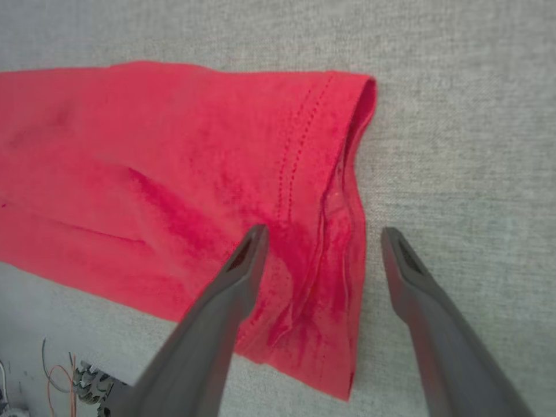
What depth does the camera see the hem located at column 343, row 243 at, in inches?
That's 4.1 in.
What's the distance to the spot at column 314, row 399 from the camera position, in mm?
132 mm.
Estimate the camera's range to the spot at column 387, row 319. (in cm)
I'd say 10.9 cm.
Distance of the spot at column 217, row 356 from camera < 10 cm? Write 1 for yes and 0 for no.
1
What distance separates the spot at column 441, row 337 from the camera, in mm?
The spot at column 441, row 337 sits about 61 mm away.
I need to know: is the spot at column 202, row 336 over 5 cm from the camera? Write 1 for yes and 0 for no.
1
